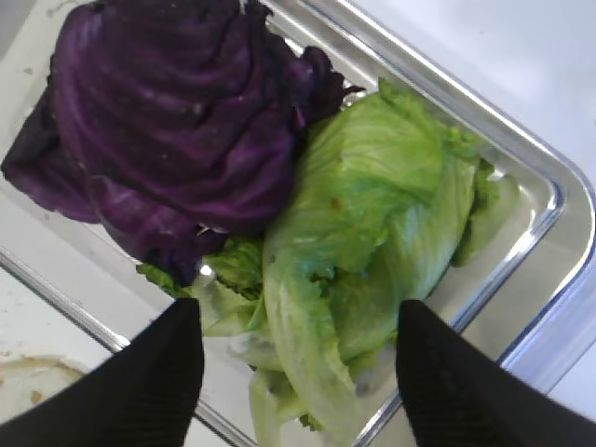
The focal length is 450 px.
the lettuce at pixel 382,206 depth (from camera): 6 inches
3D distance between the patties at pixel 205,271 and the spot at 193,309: Not in frame
